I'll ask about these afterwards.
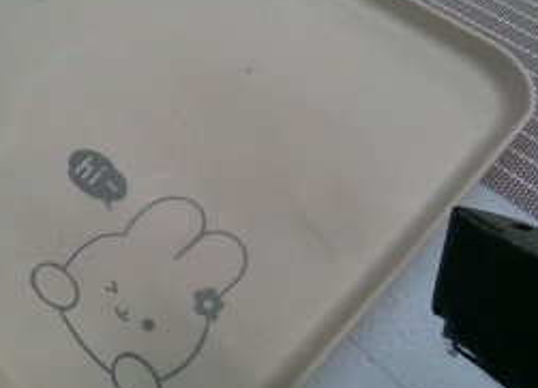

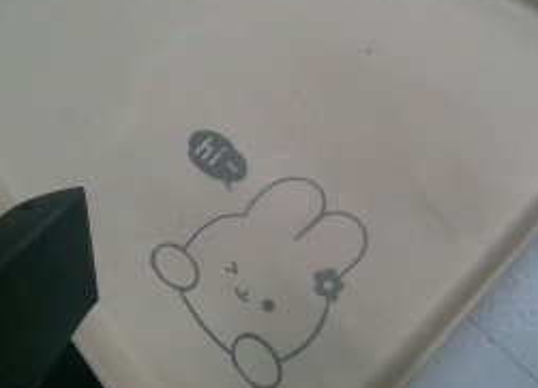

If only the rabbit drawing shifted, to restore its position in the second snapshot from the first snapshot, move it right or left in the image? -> right
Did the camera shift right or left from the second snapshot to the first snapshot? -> right
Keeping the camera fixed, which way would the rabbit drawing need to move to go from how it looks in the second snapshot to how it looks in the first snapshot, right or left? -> left
